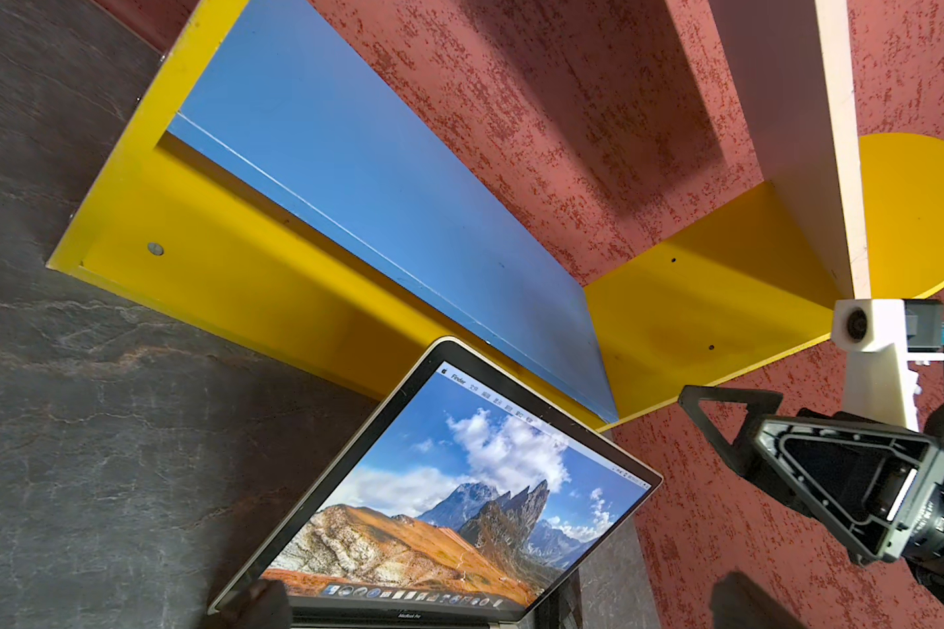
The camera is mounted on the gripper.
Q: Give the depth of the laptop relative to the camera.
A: I'd say 30 cm.
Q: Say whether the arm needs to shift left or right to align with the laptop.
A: left
